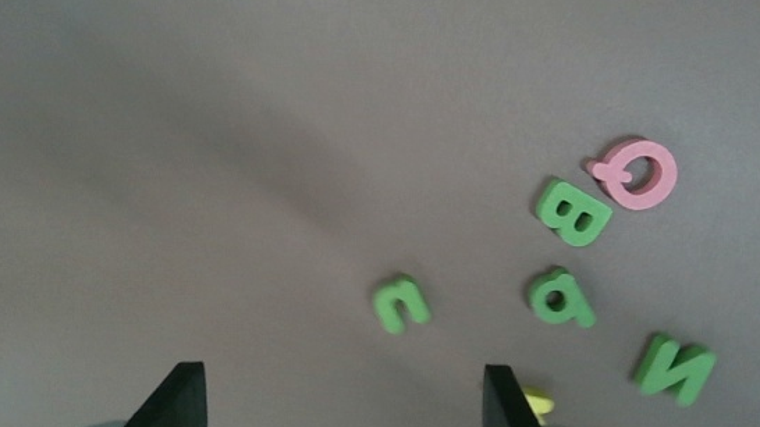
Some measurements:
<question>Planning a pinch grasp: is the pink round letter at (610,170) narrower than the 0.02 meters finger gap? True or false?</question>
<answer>False.</answer>
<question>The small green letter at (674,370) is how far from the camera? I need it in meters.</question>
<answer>0.271 meters.</answer>
